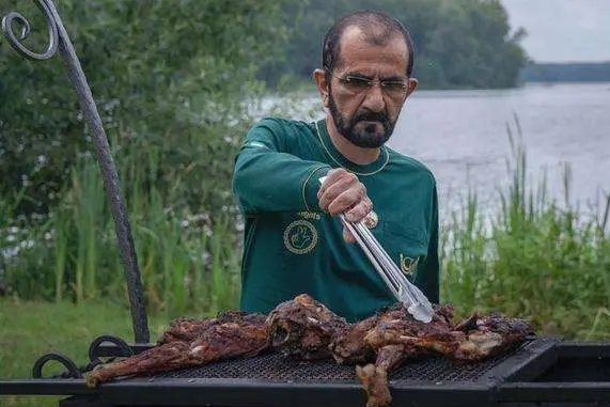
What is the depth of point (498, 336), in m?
2.654
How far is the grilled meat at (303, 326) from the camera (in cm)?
258.2
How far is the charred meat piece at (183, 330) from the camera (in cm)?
278.5
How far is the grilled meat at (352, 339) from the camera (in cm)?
249.8
